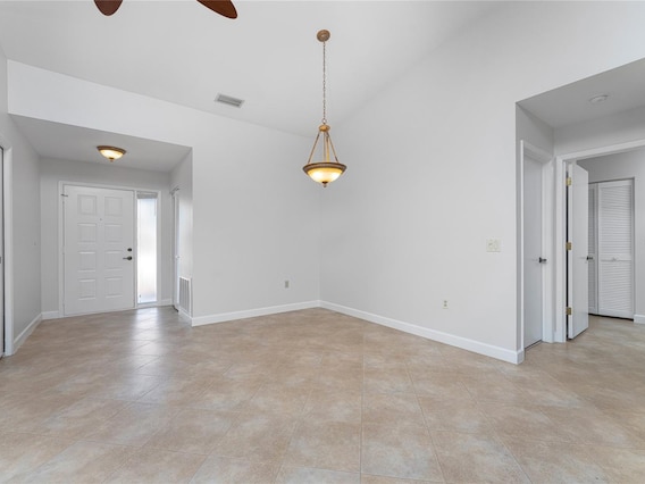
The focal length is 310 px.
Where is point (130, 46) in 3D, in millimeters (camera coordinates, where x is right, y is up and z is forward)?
(-1985, 2021, 3171)

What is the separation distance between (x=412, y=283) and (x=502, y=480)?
8.27 ft

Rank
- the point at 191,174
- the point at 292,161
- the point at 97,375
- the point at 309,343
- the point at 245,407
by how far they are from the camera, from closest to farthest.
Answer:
the point at 245,407, the point at 97,375, the point at 309,343, the point at 191,174, the point at 292,161

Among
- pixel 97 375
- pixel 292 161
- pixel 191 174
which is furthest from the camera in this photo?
pixel 292 161

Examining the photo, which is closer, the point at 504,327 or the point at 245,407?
the point at 245,407

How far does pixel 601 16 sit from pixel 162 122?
4.62 m

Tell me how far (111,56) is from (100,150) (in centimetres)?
141

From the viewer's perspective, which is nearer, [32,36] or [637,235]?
[32,36]

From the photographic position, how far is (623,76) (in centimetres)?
249

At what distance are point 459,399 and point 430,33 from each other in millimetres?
3659

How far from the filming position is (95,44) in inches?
122

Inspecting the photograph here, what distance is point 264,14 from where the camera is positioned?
2.97 m

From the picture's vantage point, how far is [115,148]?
13.8 feet

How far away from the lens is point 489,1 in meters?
3.00

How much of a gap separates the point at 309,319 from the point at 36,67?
439cm

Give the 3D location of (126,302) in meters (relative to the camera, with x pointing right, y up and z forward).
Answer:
(-3.49, -1.08, 5.48)

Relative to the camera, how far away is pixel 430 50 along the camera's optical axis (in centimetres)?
368

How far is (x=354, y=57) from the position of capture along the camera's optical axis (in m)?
3.68

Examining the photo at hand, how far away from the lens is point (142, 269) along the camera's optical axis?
6.14 m

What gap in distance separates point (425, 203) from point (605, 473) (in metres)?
2.77

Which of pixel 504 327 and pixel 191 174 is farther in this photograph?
pixel 191 174

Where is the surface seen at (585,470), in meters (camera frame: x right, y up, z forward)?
(1.34, -1.17, 1.57)

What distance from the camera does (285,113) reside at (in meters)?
4.66
